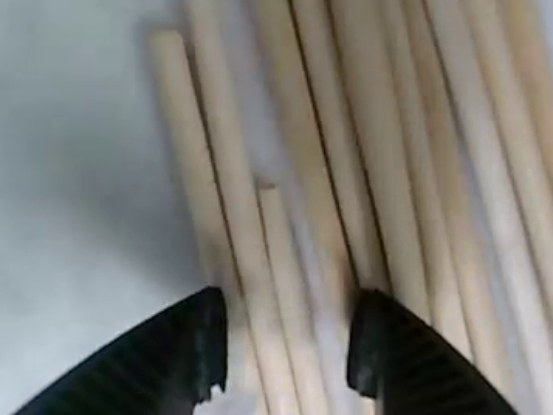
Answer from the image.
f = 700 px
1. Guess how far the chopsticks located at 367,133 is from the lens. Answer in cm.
14 cm
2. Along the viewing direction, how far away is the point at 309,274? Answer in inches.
6 in
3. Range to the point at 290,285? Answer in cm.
15 cm
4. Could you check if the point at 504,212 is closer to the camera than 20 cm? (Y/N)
Y
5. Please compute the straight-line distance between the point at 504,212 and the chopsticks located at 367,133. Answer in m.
0.03 m
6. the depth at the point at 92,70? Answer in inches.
6 in
